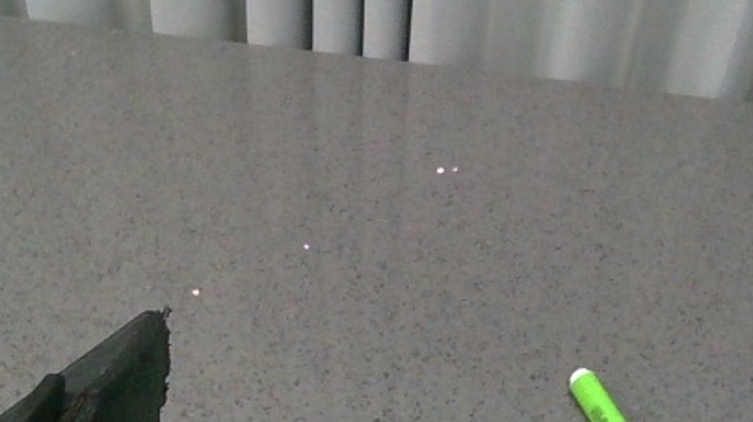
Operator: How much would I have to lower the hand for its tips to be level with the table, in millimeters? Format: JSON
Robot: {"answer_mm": 220}
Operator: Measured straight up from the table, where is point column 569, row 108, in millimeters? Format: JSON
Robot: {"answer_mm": 0}
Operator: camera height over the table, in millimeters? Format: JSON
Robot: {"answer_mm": 292}
